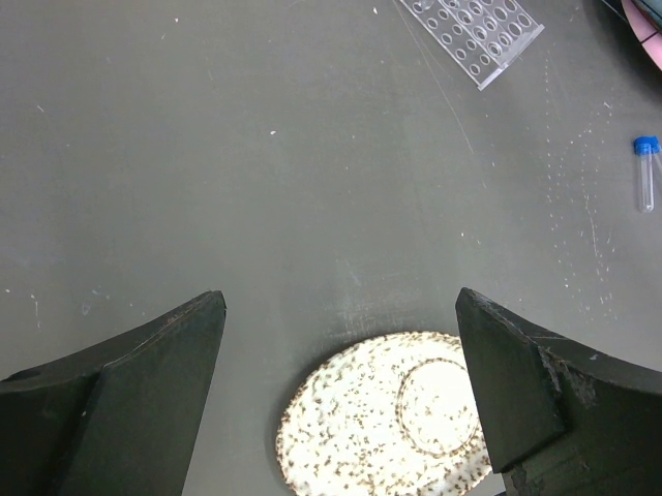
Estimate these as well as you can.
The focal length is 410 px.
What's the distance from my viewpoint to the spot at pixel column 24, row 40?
25.2 cm.
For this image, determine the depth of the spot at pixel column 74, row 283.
23.2 cm.
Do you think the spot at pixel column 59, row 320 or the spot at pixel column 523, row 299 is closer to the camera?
The spot at pixel column 59, row 320.
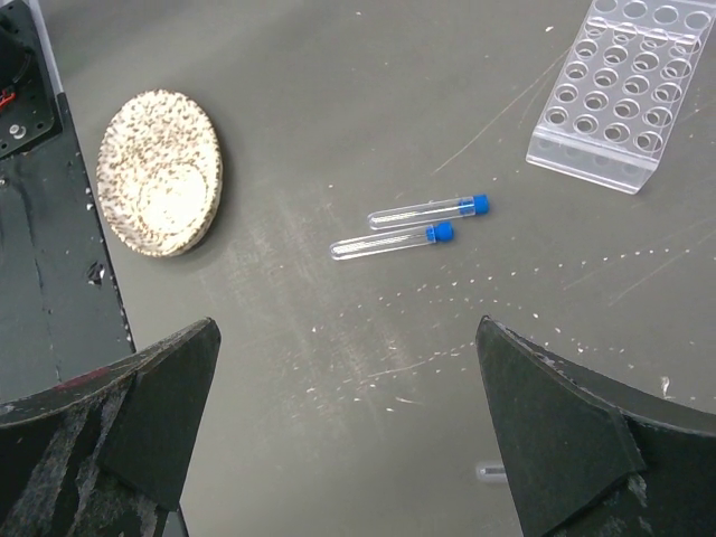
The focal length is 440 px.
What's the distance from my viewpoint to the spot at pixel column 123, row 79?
42.3 cm.
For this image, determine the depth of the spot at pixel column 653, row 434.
6.3 cm.
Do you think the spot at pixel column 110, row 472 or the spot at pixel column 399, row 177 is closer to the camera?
The spot at pixel column 110, row 472.
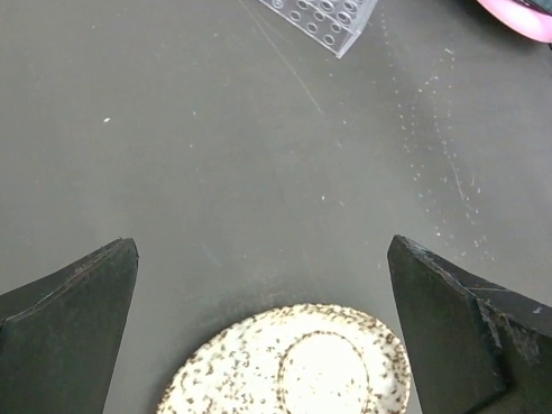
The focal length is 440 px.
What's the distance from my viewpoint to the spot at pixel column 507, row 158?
45.2 cm.
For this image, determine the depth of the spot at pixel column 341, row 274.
32.8 cm.
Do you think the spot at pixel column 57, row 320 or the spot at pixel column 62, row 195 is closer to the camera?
The spot at pixel column 57, row 320.
